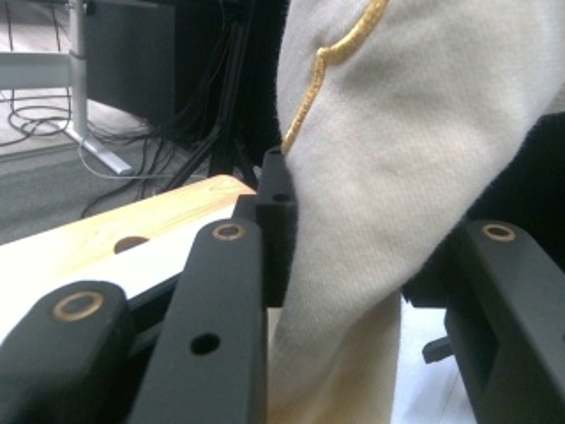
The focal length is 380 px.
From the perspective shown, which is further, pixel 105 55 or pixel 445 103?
pixel 105 55

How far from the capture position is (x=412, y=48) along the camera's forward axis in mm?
66

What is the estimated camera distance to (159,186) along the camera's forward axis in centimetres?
181.9

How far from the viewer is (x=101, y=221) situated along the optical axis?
536mm

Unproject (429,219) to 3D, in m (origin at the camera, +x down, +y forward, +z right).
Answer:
(0.002, 0.071, 0.028)

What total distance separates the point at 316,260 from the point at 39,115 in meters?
2.34

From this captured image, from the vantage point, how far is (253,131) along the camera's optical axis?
1755 millimetres

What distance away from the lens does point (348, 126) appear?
0.245 feet

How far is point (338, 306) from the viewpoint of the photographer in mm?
77

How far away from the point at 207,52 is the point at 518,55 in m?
1.95

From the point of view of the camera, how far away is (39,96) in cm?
212.2

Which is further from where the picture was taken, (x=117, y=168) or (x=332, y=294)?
(x=117, y=168)

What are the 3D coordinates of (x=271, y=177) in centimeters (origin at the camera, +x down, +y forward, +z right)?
(-0.8, 9.3, -0.3)

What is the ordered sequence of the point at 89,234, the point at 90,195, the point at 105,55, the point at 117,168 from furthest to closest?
1. the point at 105,55
2. the point at 117,168
3. the point at 90,195
4. the point at 89,234

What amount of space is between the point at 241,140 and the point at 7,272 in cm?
142.9

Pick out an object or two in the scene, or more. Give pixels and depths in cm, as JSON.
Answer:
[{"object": "cream garment", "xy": [384, 177], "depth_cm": 7.1}]

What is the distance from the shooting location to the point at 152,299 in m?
0.08

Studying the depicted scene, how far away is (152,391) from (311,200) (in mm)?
45
